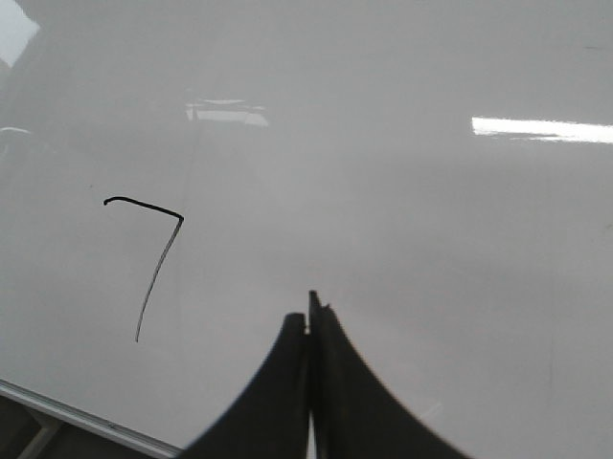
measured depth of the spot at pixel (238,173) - 37.7 cm.
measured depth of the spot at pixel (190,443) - 43.1 cm.
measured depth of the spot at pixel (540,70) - 27.9 cm.
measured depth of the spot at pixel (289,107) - 35.0 cm.
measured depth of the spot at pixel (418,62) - 30.7 cm.
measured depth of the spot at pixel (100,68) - 42.1 cm.
